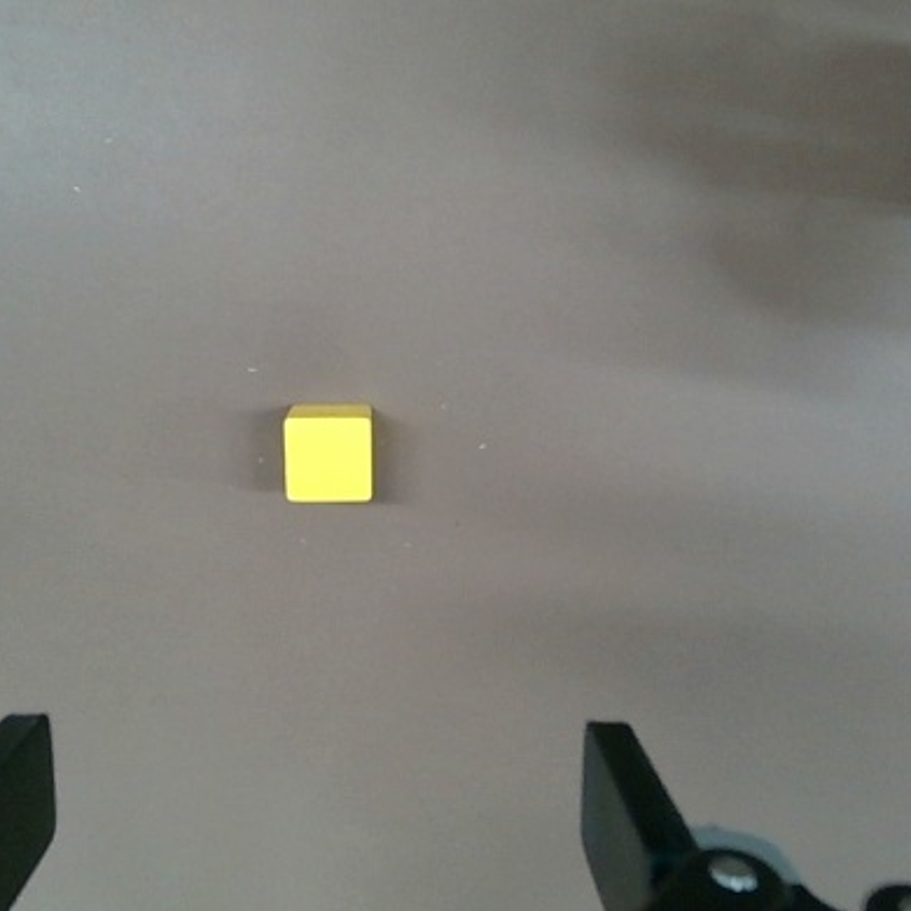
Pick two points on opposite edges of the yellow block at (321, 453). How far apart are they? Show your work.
Real size ~ 4.8 cm
Endpoints: (286, 453), (370, 453)
Apparent size = 370 - 286 = 84 px
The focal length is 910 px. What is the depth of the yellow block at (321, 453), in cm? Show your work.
Depth = focal length * real size / apparent size = 910 * 4.8 / 84 = 52.0 cm
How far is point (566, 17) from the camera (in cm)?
52.3
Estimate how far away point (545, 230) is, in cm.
54.4
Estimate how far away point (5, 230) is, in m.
0.544
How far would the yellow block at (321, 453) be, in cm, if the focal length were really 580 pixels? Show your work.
Depth = focal length * real size / apparent size = 580 * 4.8 / 84 = 33.1 cm
